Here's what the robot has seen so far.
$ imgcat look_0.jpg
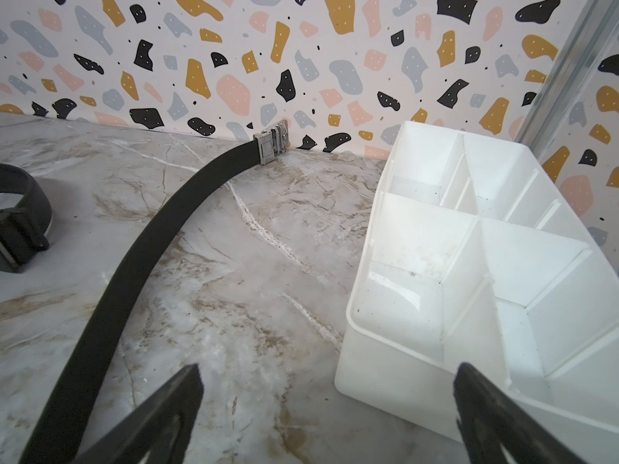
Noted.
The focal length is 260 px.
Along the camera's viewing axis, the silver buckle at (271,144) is 39.4 cm out.
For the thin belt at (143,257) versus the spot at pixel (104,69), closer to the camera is the thin belt at (143,257).
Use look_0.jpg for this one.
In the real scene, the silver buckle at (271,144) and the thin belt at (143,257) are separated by 23.1 cm, point to point.
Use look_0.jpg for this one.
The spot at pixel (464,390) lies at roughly 8.6 cm from the camera.
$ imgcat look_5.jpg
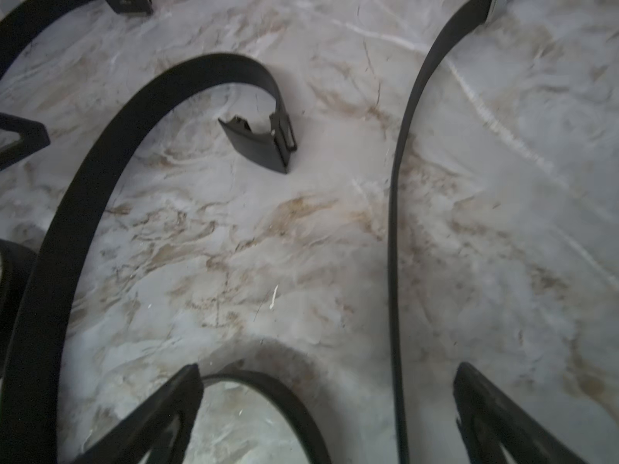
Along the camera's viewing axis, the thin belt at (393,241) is 20.4 cm out.
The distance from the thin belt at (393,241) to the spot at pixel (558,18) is 28.4 cm.
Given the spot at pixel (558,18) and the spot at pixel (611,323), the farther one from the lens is the spot at pixel (558,18).
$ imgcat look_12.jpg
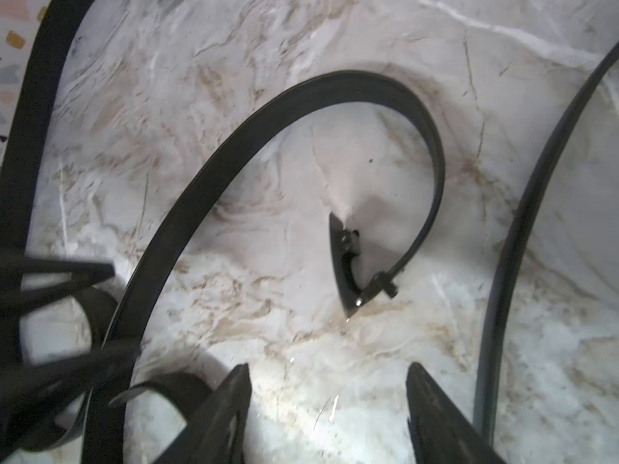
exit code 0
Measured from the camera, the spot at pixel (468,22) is 19.7 cm away.
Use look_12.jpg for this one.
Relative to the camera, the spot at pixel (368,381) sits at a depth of 18.9 cm.
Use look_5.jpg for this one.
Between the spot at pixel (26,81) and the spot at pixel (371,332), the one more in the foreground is the spot at pixel (371,332).
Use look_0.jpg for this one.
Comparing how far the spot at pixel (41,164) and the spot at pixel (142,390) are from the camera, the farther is the spot at pixel (41,164).
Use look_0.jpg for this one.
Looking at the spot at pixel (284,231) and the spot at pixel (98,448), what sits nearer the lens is the spot at pixel (98,448).
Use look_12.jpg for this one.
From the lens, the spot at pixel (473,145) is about 18.4 cm away.
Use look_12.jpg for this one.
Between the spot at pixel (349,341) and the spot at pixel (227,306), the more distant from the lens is the spot at pixel (227,306).
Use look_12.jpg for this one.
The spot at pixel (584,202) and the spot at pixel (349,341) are 18.0 cm apart.
